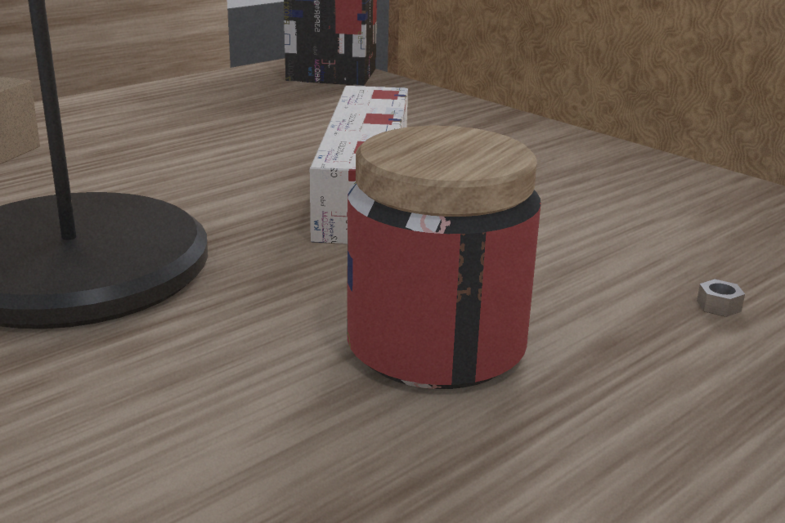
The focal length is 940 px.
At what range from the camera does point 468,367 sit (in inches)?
15.44

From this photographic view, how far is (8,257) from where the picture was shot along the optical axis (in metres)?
0.468

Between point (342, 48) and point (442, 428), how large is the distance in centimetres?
53.7

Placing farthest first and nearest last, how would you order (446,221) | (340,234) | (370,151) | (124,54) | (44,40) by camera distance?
(124,54)
(340,234)
(44,40)
(370,151)
(446,221)

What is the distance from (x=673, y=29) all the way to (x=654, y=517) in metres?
0.578

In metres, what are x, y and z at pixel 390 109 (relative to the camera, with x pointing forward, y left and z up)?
(0.624, 0.001, 0.101)

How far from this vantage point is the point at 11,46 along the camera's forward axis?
3.073 ft

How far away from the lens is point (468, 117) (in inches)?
30.43

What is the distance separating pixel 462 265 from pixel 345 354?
8.4 centimetres

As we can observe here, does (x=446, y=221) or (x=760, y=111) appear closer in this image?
(x=446, y=221)

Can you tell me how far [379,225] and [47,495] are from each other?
0.518 feet

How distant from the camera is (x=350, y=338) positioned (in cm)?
41.7

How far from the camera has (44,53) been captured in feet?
1.464

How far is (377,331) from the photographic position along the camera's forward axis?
1.295 feet

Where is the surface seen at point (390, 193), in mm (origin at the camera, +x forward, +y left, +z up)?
(369, 1, 27)

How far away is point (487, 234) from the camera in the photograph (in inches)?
14.49

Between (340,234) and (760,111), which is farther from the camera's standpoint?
(760,111)

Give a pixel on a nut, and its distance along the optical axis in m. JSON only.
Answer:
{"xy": [720, 297], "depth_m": 0.465}
